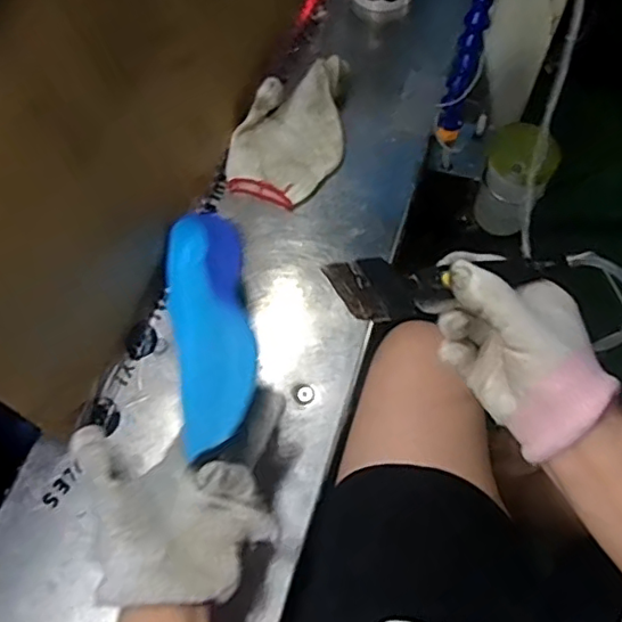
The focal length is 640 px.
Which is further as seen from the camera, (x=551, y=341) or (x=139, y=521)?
(x=139, y=521)

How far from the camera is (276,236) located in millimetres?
619

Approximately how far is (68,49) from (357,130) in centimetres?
35.5

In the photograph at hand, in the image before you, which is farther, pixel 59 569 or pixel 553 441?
pixel 59 569

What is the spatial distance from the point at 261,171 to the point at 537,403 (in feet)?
1.27

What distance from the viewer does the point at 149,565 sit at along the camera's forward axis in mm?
419

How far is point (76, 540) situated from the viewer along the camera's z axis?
0.51 m

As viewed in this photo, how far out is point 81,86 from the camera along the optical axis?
40.7cm

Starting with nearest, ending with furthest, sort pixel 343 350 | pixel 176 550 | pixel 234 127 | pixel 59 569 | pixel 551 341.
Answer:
1. pixel 551 341
2. pixel 176 550
3. pixel 59 569
4. pixel 343 350
5. pixel 234 127

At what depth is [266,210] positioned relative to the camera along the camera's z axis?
0.63m

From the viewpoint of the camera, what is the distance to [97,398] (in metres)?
0.55

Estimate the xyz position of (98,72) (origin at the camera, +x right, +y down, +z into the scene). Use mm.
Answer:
(-144, -161, 419)

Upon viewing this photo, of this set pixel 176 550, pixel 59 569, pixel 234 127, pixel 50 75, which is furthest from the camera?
pixel 234 127

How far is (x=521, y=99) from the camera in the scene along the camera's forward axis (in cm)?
91.2

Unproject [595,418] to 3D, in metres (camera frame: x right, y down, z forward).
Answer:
(0.146, 0.055, 0.334)

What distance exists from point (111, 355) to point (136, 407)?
5.0 centimetres

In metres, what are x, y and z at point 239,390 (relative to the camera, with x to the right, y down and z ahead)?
(-0.049, 0.053, 0.446)

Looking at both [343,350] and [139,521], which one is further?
[343,350]

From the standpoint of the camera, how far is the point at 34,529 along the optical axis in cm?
51.3

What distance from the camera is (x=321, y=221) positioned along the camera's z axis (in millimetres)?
627

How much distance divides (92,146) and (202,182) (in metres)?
0.20

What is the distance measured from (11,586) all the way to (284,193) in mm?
394

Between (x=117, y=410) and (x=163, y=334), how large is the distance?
0.07m
